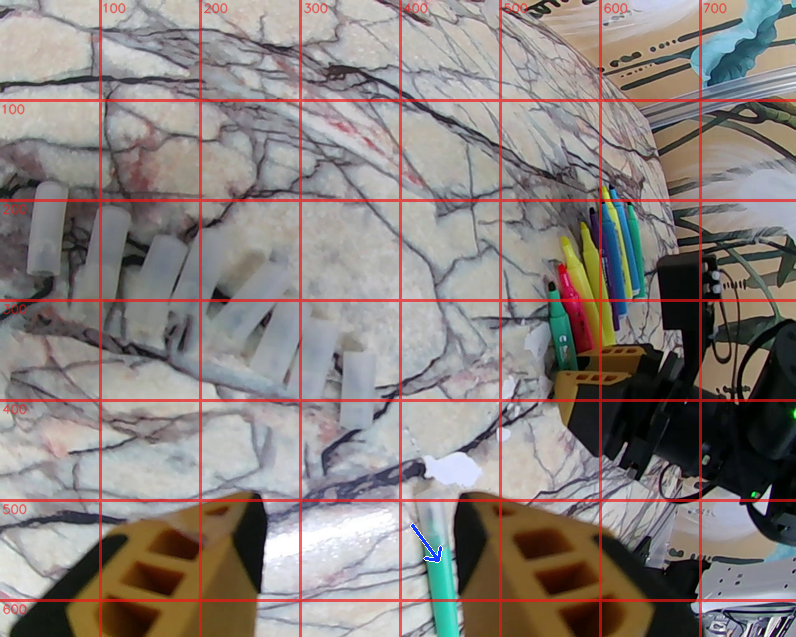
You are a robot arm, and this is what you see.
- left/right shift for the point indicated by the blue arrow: 5 cm right.
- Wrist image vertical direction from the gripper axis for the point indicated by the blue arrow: Down.
